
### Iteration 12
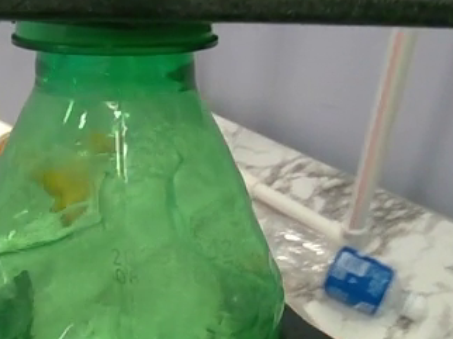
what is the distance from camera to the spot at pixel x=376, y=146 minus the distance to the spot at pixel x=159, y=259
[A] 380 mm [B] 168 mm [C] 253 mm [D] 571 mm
[D] 571 mm

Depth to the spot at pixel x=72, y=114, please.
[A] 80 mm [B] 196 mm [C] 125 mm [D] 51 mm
[A] 80 mm

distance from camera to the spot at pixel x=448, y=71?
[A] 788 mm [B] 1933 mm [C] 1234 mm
[A] 788 mm


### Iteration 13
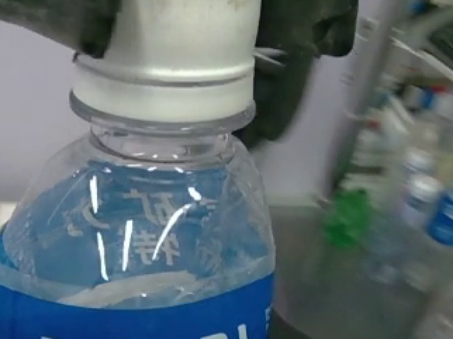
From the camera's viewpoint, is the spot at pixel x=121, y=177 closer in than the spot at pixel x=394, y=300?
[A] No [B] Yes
[B] Yes


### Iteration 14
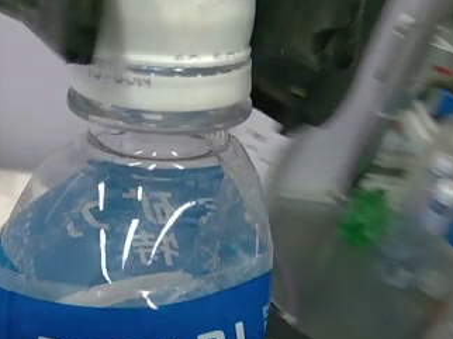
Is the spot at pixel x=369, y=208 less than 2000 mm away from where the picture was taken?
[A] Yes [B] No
[A] Yes

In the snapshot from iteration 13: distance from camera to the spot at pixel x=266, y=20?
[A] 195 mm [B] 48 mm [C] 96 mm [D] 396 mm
[C] 96 mm

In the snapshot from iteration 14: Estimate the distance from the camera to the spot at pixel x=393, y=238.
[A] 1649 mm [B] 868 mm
[B] 868 mm


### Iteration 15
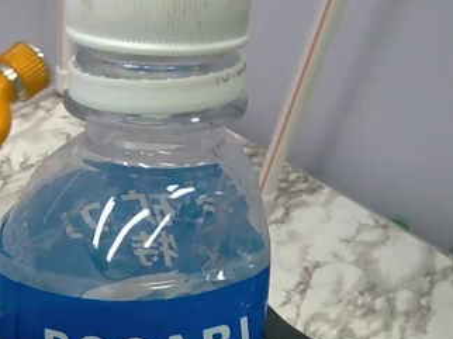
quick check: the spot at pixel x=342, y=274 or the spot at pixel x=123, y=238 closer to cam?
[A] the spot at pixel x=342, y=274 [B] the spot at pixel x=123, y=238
[B] the spot at pixel x=123, y=238

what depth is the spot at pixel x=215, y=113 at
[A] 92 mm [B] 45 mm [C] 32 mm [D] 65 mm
[A] 92 mm

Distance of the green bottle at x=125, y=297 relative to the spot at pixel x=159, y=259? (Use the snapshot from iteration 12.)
8 mm

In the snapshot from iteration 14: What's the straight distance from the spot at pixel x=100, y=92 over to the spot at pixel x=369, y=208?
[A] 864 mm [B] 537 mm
[A] 864 mm

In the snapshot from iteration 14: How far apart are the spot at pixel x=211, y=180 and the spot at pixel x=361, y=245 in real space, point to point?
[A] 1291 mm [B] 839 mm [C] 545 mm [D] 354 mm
[B] 839 mm

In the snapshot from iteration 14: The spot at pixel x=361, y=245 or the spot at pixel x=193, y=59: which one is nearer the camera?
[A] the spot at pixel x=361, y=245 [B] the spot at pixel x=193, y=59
[B] the spot at pixel x=193, y=59

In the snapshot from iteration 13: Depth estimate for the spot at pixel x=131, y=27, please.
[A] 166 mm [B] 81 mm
[B] 81 mm

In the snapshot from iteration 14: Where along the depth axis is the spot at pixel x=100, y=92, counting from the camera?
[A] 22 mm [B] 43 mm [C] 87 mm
[C] 87 mm

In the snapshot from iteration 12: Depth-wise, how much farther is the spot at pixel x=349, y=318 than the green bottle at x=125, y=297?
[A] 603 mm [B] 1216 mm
[A] 603 mm

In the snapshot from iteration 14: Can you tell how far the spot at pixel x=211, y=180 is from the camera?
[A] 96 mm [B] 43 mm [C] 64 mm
[A] 96 mm

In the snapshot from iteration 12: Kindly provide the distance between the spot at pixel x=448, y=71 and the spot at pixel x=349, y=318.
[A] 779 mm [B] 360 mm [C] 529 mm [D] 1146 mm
[B] 360 mm

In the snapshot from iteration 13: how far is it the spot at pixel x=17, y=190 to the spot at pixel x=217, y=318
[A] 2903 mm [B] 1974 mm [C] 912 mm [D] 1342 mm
[C] 912 mm

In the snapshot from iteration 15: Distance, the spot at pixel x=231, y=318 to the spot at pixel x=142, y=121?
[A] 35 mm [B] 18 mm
[A] 35 mm

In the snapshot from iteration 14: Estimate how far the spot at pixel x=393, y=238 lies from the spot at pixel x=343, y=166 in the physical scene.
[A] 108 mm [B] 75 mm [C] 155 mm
[C] 155 mm

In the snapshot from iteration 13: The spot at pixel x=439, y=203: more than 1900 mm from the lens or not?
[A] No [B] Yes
[A] No

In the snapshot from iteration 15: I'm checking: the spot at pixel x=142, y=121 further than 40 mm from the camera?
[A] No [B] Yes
[B] Yes

